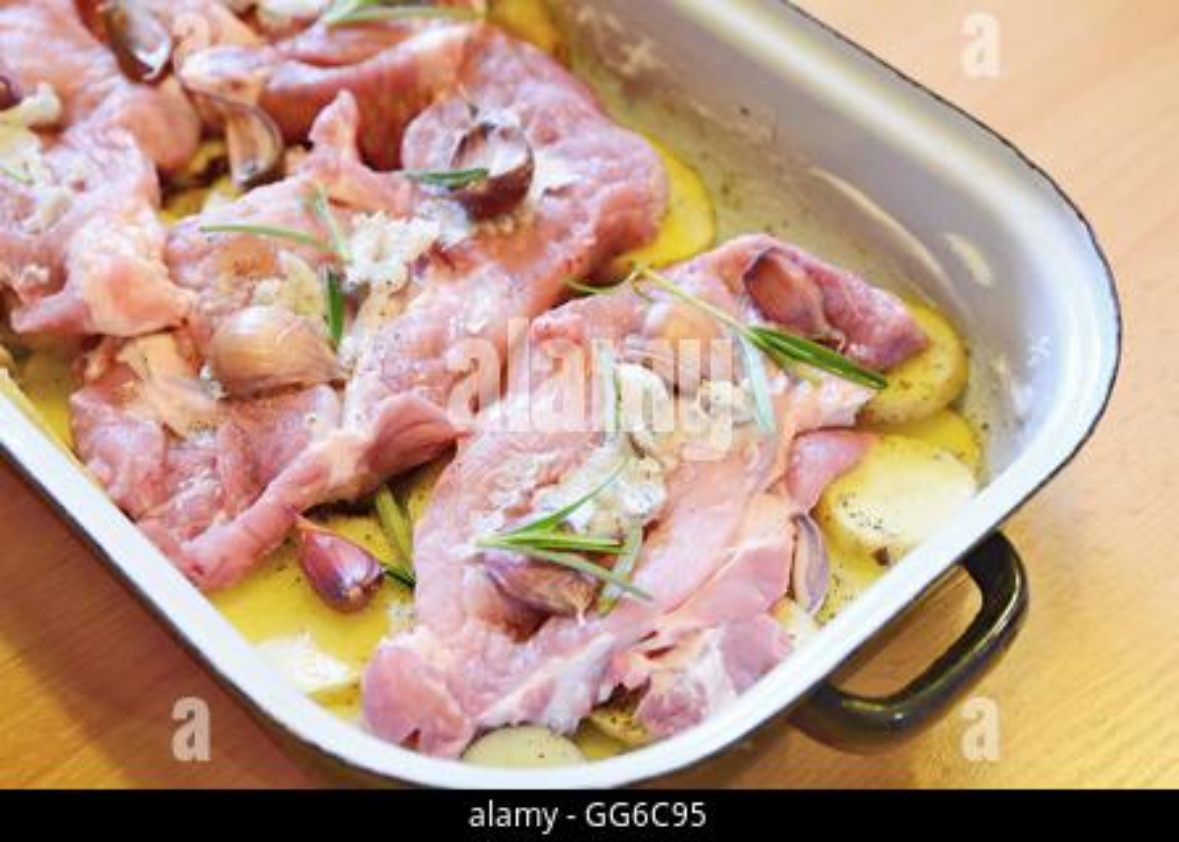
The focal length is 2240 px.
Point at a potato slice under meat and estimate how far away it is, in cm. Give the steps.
Pixel: (896, 498)
Edge pixels: (825, 530), (964, 467)
Apparent size = sqrt((964 - 825)**2 + (530 - 467)**2) = 153 px
True size ~ 3.8 cm
Distance = focal length * true size / apparent size = 2240 * 3.8 / 153 = 55.6 cm
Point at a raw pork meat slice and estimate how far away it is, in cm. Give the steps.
Pixel: (380, 319)
Edge pixels: (132, 514), (601, 114)
Apparent size = sqrt((601 - 132)**2 + (514 - 114)**2) = 616 px
True size ~ 16.1 cm
Distance = focal length * true size / apparent size = 2240 * 16.1 / 616 = 58.5 cm
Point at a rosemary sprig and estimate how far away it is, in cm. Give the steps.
Pixel: (775, 340)
Edge pixels: (640, 274), (882, 388)
Apparent size = sqrt((882 - 640)**2 + (388 - 274)**2) = 268 px
True size ~ 6.7 cm
Distance = focal length * true size / apparent size = 2240 * 6.7 / 268 = 56.0 cm
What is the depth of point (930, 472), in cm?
56.0
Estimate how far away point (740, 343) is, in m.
0.567
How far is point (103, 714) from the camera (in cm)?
53.4
